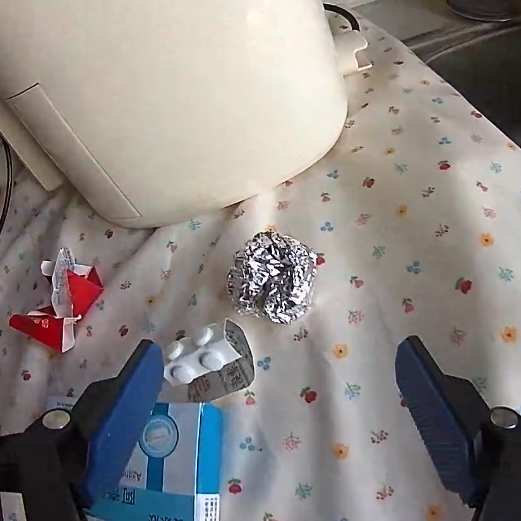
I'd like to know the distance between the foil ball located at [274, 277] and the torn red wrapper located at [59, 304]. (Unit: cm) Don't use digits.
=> Fourteen centimetres.
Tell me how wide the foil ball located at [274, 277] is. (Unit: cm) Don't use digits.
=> Four centimetres.
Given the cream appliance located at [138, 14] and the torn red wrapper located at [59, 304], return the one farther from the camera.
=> The torn red wrapper.
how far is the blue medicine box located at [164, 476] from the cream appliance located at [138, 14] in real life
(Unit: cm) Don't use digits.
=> Twenty centimetres.
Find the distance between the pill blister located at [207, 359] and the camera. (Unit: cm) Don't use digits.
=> Seventeen centimetres.
